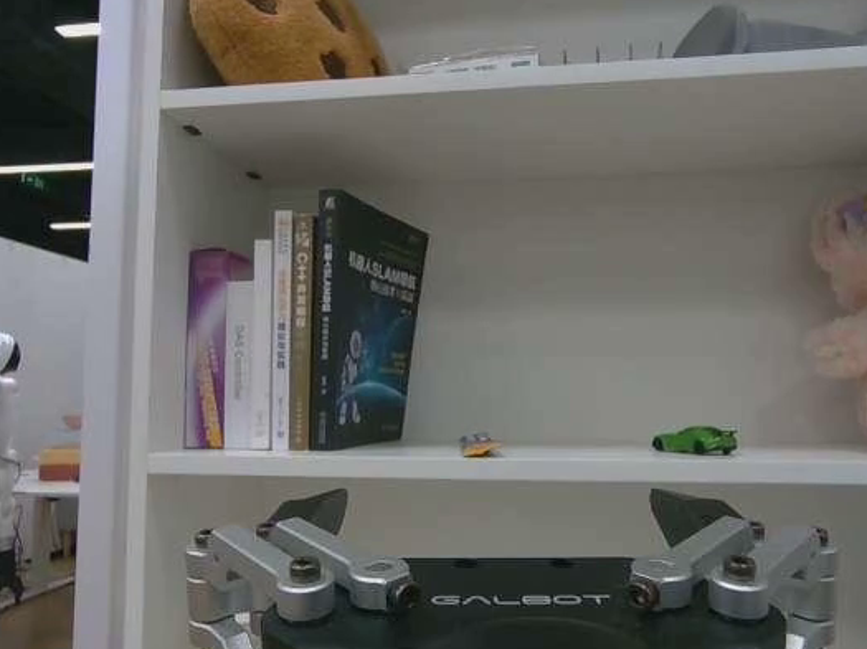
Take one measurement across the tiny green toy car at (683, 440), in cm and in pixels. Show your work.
Physical size ≈ 7.6 cm
Endpoints: (653, 440), (737, 440)
Size in pixels = 737 - 653 = 84 px
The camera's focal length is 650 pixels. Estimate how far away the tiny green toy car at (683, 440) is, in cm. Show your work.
Depth = focal length × physical size / size in pixels = 650 × 7.6 / 84 = 58.8 cm
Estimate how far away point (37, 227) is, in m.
5.451
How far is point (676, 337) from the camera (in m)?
0.766
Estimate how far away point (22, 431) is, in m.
4.122
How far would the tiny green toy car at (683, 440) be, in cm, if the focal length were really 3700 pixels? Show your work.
Depth = focal length × physical size / size in pixels = 3700 × 7.6 / 84 = 334.8 cm
